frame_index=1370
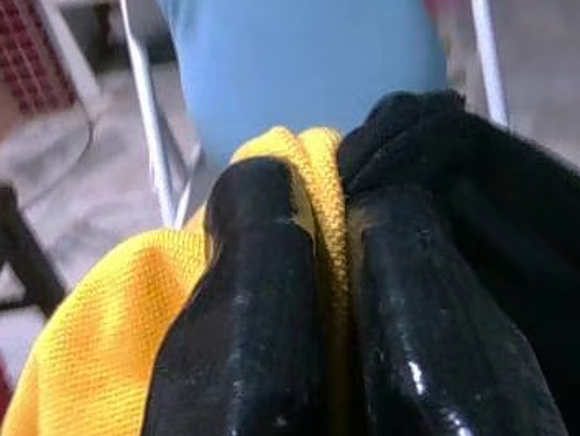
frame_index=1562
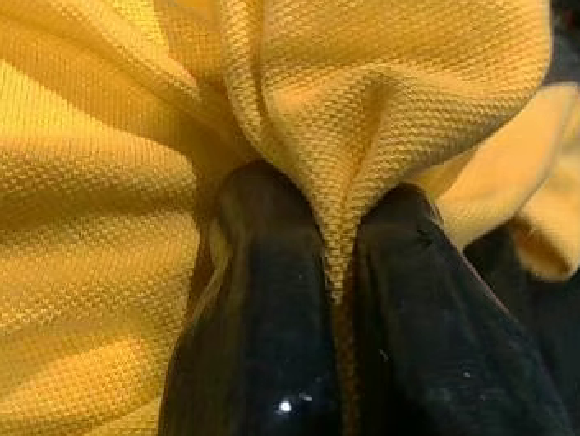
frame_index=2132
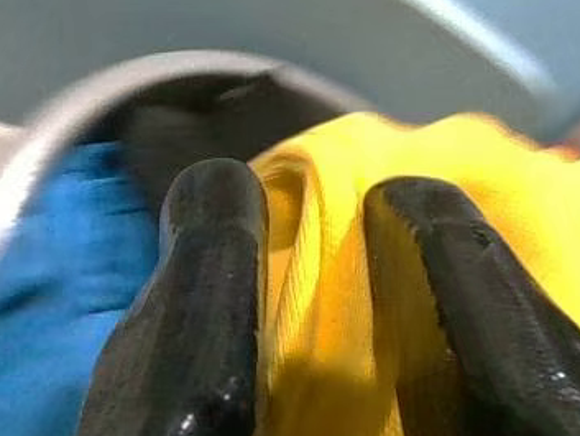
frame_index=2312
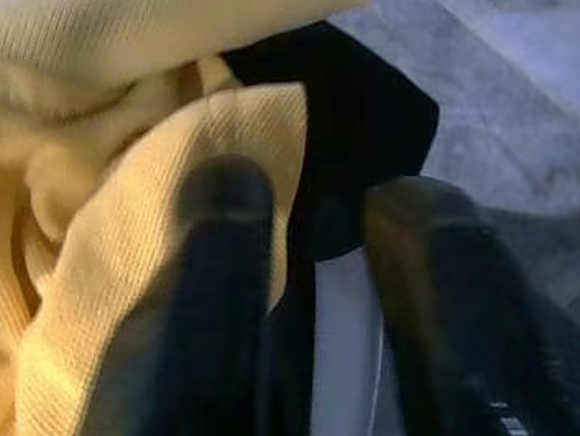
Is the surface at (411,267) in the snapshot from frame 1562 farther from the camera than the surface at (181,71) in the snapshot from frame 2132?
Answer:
no
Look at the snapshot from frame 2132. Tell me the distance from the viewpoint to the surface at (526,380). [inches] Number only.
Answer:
2.4
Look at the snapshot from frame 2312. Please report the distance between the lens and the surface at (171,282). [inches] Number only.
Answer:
2.7
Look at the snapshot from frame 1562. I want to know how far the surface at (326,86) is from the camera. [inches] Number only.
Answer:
3.2
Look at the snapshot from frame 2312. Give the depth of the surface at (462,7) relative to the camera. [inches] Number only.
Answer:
32.8
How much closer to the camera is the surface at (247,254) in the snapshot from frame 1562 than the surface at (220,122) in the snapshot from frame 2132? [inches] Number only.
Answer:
9.4
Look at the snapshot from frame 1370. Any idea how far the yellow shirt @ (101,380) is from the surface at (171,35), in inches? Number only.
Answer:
29.0
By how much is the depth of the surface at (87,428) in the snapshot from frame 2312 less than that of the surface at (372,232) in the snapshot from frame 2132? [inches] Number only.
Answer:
1.4
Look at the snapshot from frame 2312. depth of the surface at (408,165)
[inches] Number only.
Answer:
7.0
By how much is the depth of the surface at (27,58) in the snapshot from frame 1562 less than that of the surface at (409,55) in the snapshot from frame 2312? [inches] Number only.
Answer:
29.6
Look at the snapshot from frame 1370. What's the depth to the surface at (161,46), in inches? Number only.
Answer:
34.0
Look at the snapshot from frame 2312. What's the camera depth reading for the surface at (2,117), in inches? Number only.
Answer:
4.5
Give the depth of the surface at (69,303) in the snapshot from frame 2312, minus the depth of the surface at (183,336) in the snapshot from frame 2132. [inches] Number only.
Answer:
1.6
